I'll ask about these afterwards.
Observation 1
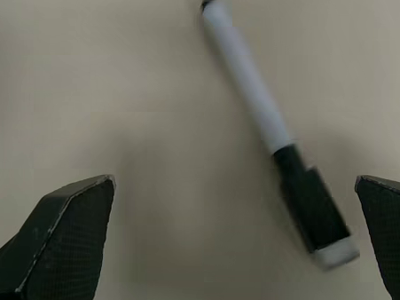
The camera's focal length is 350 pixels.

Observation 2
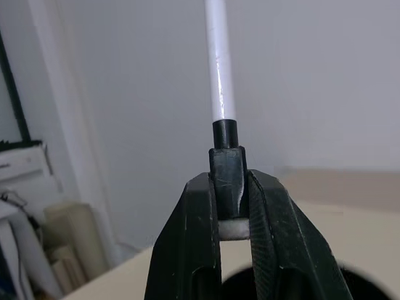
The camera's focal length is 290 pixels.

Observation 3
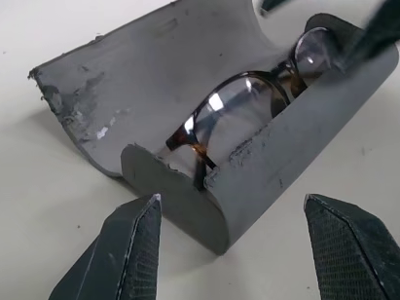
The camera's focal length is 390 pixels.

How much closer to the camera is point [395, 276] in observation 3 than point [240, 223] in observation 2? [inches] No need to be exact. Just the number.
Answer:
1
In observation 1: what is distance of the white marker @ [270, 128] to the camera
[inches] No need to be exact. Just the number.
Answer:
5
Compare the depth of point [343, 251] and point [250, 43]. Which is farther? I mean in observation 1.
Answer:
point [250, 43]
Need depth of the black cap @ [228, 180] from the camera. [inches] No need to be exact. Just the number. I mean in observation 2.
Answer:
4
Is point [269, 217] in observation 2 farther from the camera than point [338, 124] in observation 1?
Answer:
no
